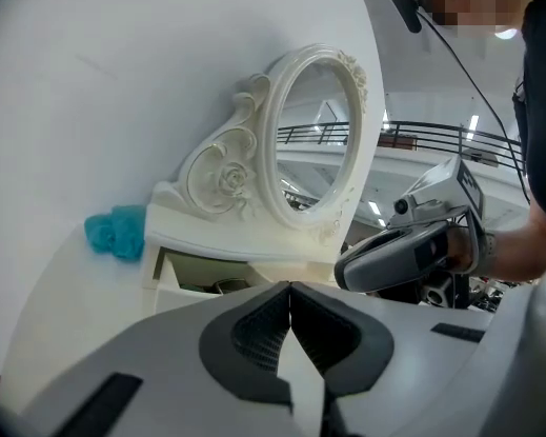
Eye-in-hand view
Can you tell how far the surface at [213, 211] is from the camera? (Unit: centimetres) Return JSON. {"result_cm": 31.3}
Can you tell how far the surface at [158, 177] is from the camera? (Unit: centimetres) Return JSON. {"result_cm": 25.8}
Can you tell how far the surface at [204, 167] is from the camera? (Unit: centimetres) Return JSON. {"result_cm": 27.3}
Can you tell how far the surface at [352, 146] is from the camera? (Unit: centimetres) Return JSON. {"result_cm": 62.7}
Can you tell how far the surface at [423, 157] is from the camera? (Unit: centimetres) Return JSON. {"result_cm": 185.0}
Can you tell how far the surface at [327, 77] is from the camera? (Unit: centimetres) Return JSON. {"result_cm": 42.7}
